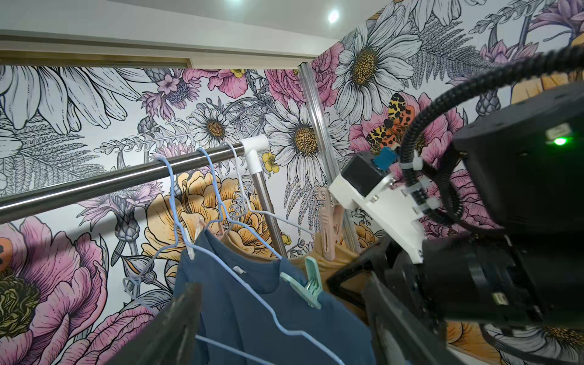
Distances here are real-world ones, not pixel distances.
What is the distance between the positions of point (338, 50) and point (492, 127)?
26.11 inches

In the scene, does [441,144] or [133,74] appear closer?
[133,74]

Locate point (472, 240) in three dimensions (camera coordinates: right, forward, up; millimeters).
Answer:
(134, 147, -43)

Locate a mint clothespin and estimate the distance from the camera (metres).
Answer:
(314, 299), 0.207 metres

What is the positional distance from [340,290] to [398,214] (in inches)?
4.04

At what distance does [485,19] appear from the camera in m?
0.425

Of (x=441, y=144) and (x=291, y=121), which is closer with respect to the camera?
(x=441, y=144)

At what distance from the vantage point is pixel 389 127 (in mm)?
618

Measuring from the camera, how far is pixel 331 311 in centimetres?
20.1

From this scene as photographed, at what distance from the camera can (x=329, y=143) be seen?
0.784 metres

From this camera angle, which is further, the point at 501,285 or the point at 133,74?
the point at 133,74

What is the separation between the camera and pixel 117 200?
15.97 inches

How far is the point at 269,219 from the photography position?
355 millimetres

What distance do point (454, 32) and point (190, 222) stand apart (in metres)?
0.732

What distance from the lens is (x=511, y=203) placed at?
0.116 m

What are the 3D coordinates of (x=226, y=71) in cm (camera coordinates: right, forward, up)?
(-17.0, 59.0, 28.3)

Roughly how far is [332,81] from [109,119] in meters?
0.631

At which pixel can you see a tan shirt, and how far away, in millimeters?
(346, 254), 219 millimeters

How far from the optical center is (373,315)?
8.8 cm

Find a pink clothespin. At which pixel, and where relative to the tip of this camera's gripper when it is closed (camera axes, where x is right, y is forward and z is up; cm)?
[328, 227], offset (4.6, 12.6, -0.1)
